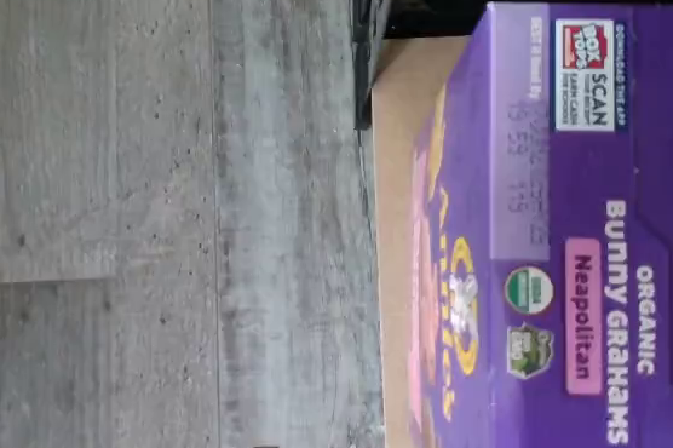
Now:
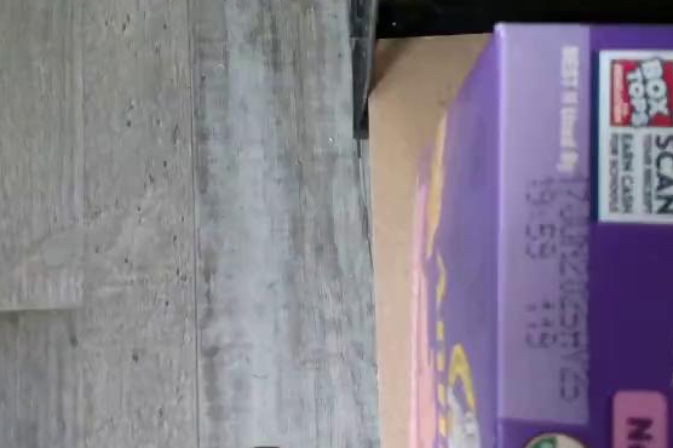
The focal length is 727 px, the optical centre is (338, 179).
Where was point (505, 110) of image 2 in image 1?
[494, 59]
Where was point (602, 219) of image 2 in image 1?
[557, 128]
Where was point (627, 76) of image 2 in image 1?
[573, 36]
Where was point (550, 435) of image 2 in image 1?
[524, 268]
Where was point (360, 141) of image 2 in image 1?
[360, 131]
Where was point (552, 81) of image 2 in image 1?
[525, 39]
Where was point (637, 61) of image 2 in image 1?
[580, 26]
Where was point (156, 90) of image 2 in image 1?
[181, 86]
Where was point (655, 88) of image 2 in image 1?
[591, 44]
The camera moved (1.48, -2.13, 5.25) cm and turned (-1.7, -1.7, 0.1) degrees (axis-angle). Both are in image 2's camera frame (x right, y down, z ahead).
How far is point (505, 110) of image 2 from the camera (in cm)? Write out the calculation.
Match in image 1: (494, 59)
Lens distortion: small
Without the rotation = (494, 59) rotated by (1.7, 1.7, -0.1) degrees = (517, 36)
Shift in y = 36 - 110 = -74 px
Pixels from centre = 36 - 179 = -143 px
Depth = (focal length * move down - pixels from centre * move ahead) / shift = (727 * (-2.13) - (-143) * 5.25) / (-74) = (-1548.51 - (-750.75)) / (-74) = -797.76 / (-74) = 10.8 cm
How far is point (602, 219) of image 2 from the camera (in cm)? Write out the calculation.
Match in image 1: (557, 128)
Lens distortion: small
Without the rotation = (557, 128) rotated by (1.7, 1.7, -0.1) degrees = (581, 105)
Shift in y = 105 - 219 = -114 px
Pixels from centre = 105 - 179 = -74 px
Depth = (focal length * move down - pixels from centre * move ahead) / shift = (727 * (-2.13) - (-74) * 5.25) / (-114) = (-1548.51 - (-388.5)) / (-114) = -1160.01 / (-114) = 10.2 cm
